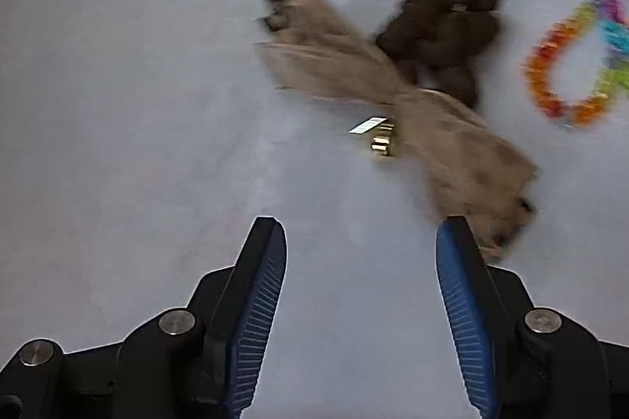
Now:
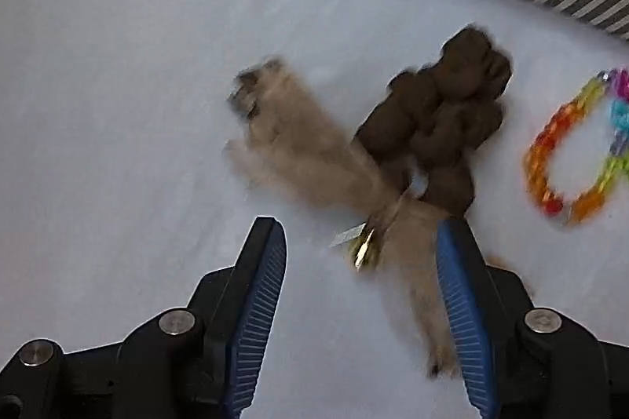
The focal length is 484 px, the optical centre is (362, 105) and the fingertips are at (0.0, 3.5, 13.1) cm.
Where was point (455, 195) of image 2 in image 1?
[460, 89]
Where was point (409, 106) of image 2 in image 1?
[417, 19]
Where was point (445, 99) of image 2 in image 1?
[446, 9]
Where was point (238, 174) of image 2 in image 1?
[269, 80]
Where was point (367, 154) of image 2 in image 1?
[382, 53]
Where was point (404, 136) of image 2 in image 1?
[413, 40]
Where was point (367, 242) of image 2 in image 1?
[387, 135]
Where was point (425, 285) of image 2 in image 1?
[441, 169]
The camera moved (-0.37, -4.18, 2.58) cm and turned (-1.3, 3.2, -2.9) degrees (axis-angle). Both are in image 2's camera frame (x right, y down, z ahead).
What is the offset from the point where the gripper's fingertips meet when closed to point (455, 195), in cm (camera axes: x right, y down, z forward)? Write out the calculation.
Same point in image 1: (460, 89)
Lens distortion: small
With the camera's turn undone = (460, 89) rotated by (1.3, -3.2, 2.9) degrees = (433, 82)
Parallax in y = 82 − 195 = -113 px
Pixels from centre = 82 − 105 = -23 px
Depth = (focal length × move down − pixels from centre × move ahead) / parallax = (484 × (-4.18) − (-23) × 2.58) / (-113) = (-2023.12 − (-59.34)) / (-113) = -1963.78 / (-113) = 17.4 cm
Right of the camera = (x − centre x) × depth / focal length = (455 − 362) × 17.4 / 484 = 3.3 cm
Down from the camera = (y − centre y) × depth / focal length = (195 − 105) × 17.4 / 484 = 3.2 cm
Offset = (right, down, depth) − fingertips = (3.3, 3.2, 17.4) − (0.0, 3.5, 13.1) = (3.3, -0.3, 4.3) cm
Between the fingers? no
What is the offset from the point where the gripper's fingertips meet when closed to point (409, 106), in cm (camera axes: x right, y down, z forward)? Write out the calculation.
Same point in image 1: (417, 19)
Lens distortion: small
With the camera's turn undone = (417, 19) rotated by (1.3, -3.2, 2.9) degrees = (394, 10)
Parallax in y = 10 − 106 = -96 px
Pixels from centre = 10 − 105 = -95 px
Depth = (focal length × move down − pixels from centre × move ahead) / parallax = (484 × (-4.18) − (-95) × 2.58) / (-96) = (-2023.12 − (-245.1)) / (-96) = -1778.02 / (-96) = 18.5 cm
Right of the camera = (x − centre x) × depth / focal length = (409 − 362) × 18.5 / 484 = 1.8 cm
Down from the camera = (y − centre y) × depth / focal length = (106 − 105) × 18.5 / 484 = 0.0 cm
Offset = (right, down, depth) − fingertips = (1.8, 0.0, 18.5) − (0.0, 3.5, 13.1) = (1.8, -3.5, 5.4) cm
Between the fingers? no
